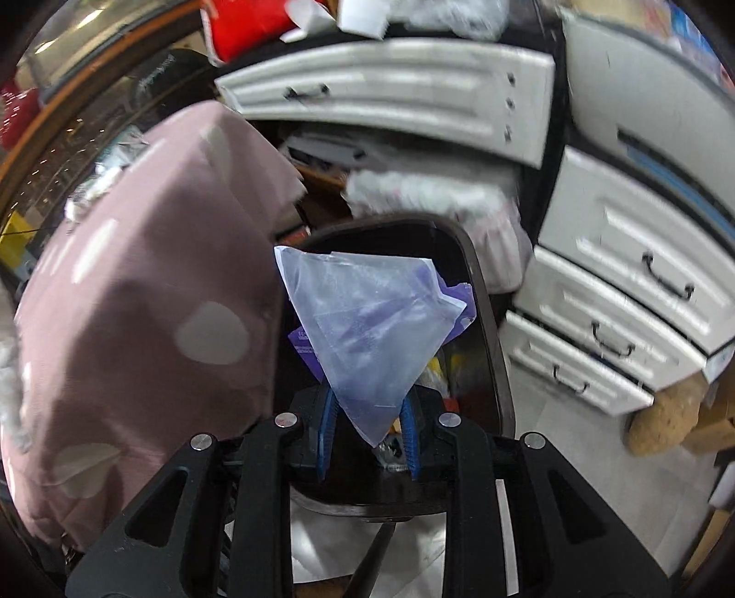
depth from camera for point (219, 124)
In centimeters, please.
21.9

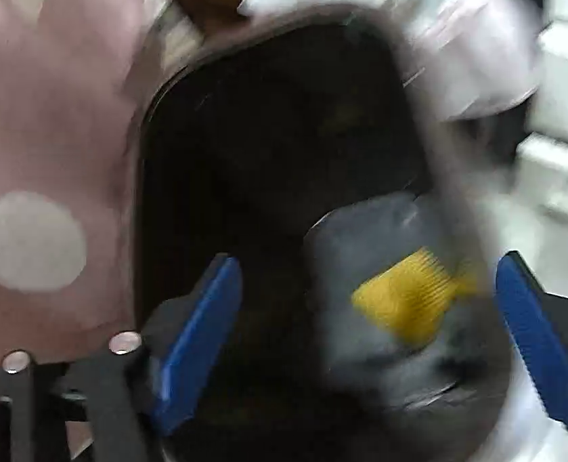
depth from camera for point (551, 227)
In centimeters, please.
61.4

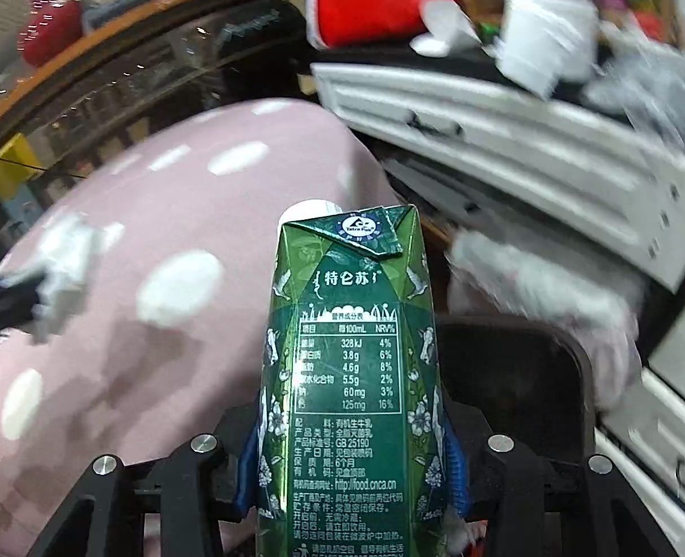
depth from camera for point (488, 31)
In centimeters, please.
42.5

